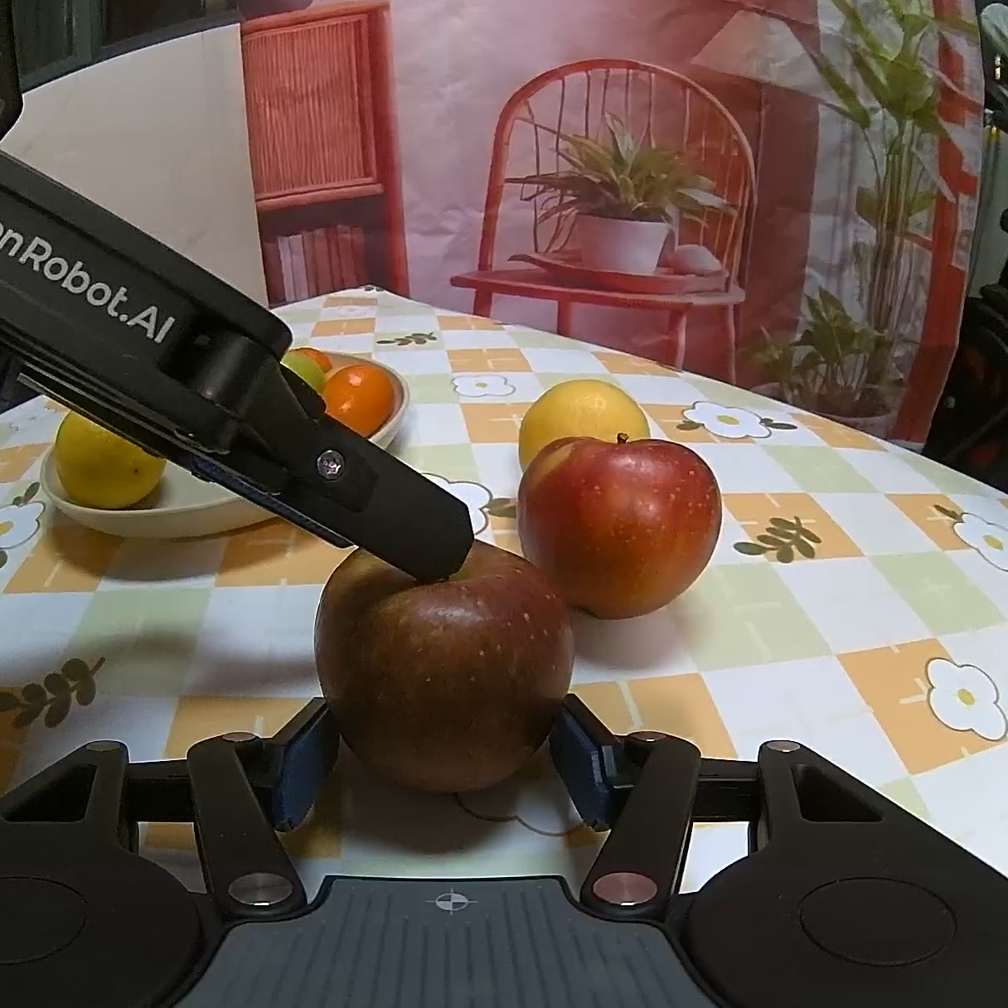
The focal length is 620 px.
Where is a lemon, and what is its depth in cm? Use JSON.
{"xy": [106, 472], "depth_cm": 24.1}
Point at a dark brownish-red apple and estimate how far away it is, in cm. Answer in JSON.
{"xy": [442, 680], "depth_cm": 10.8}
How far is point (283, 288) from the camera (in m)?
0.817
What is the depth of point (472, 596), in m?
0.114
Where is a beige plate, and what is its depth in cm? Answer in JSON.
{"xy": [207, 512], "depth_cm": 22.5}
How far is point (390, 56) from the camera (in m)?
0.617
